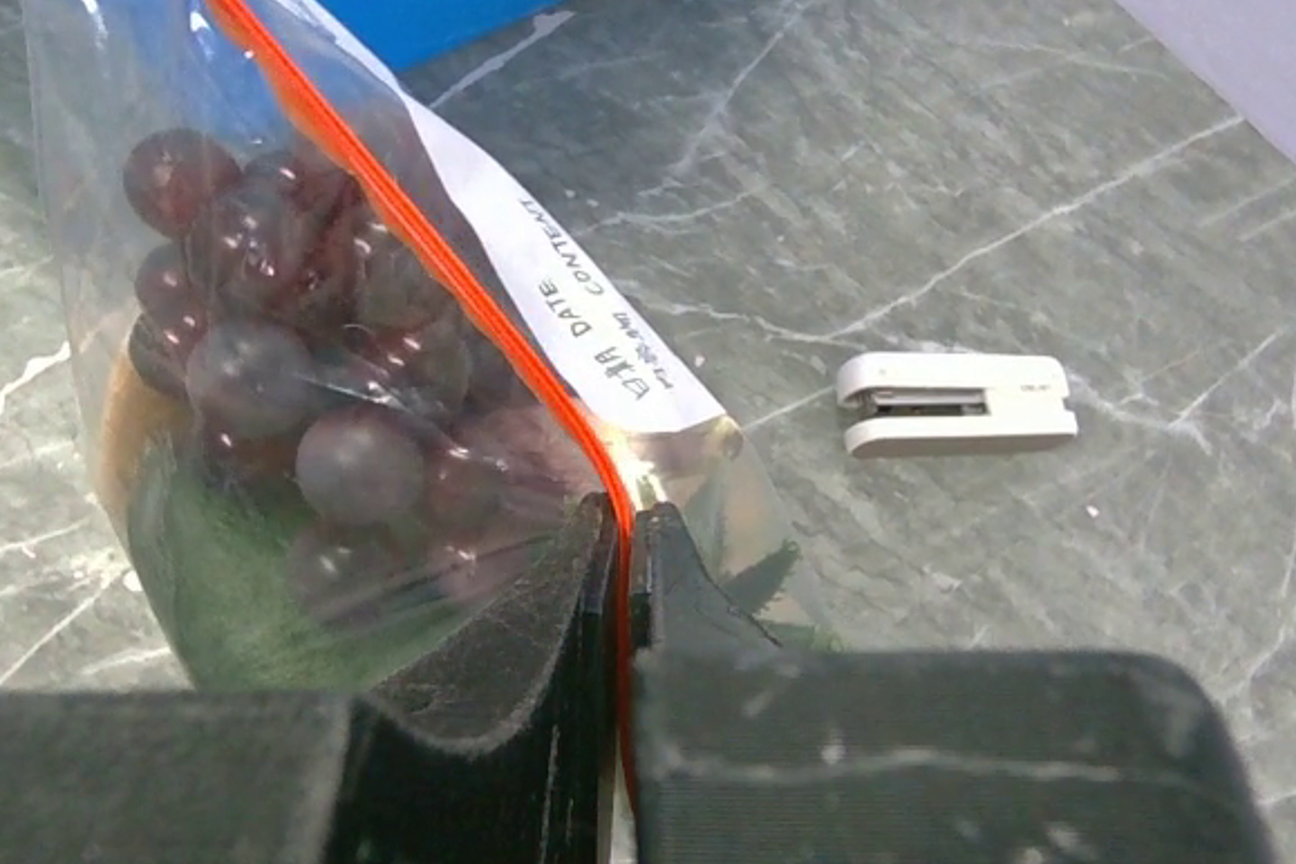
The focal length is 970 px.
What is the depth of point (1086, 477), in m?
0.442
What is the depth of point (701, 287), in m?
0.426
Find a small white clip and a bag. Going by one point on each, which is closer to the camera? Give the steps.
Small white clip: at (947, 404), depth ≈ 41.3 cm
Bag: at (372, 370), depth ≈ 17.3 cm
Comparison: 17.3 < 41.3
Closer: bag
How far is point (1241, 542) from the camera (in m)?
0.451
